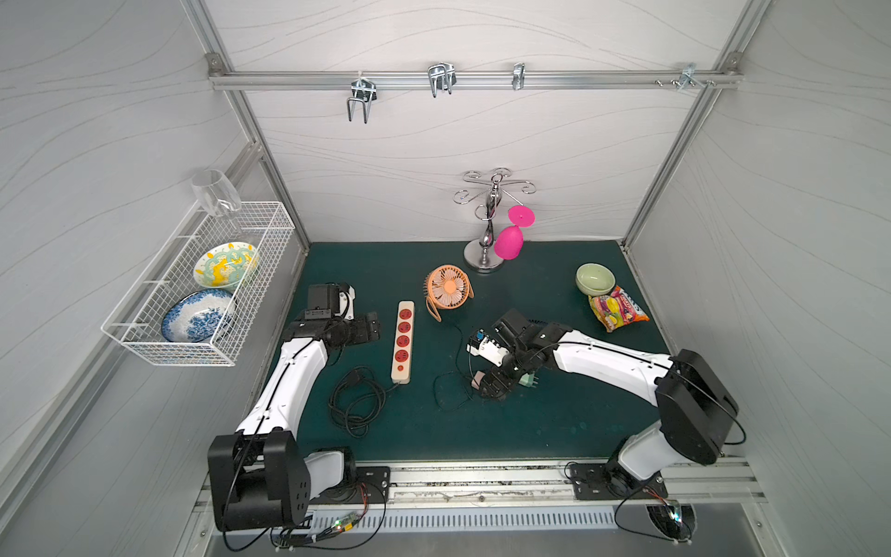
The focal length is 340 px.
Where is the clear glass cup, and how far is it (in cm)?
(210, 185), 64.8 cm
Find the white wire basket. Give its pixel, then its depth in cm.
(206, 297), 64.4 cm
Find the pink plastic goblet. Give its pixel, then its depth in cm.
(508, 245), 101.7 cm
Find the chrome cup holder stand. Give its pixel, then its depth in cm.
(481, 255), 118.9 cm
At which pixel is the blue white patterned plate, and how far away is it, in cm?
(194, 316), 63.9 cm
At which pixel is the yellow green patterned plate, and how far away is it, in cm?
(228, 264), 72.3 cm
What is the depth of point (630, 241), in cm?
124.6
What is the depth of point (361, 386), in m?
0.884
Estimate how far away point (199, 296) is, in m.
0.639
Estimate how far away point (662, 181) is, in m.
1.052
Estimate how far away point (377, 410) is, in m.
0.834
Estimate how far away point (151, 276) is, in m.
0.626
